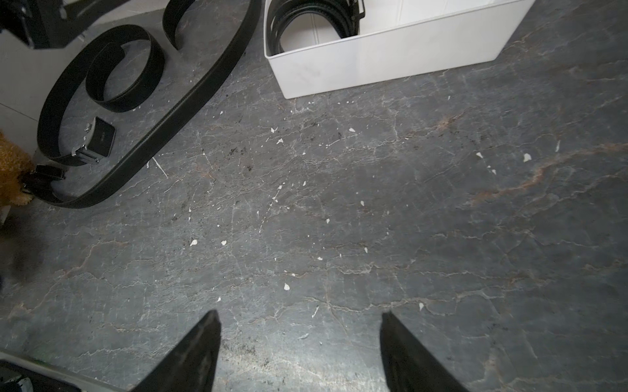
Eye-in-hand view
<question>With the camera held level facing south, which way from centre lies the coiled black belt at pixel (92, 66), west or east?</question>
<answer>east</answer>
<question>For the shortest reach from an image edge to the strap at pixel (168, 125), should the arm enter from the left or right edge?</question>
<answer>left</answer>
